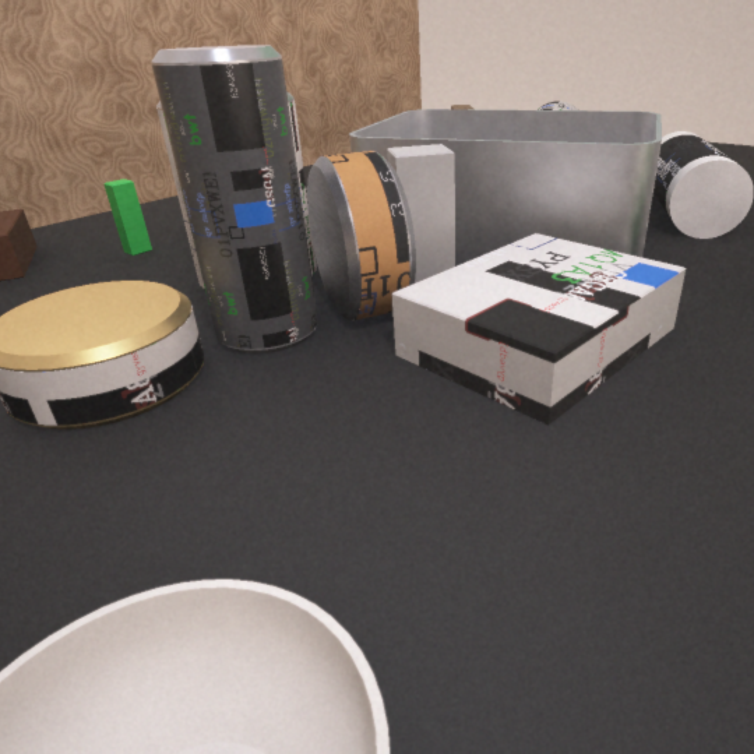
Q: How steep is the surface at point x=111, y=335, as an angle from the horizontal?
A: 1 degree
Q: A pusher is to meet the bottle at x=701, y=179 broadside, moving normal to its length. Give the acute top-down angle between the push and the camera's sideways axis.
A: 16 degrees
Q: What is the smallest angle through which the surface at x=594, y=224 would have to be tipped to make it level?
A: 90 degrees
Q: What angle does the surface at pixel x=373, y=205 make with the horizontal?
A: 54 degrees
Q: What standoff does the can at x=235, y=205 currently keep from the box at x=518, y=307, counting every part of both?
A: 1.9 inches
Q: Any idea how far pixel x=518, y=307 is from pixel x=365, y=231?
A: 3.2 inches
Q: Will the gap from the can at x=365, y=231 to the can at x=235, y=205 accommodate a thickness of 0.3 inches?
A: yes
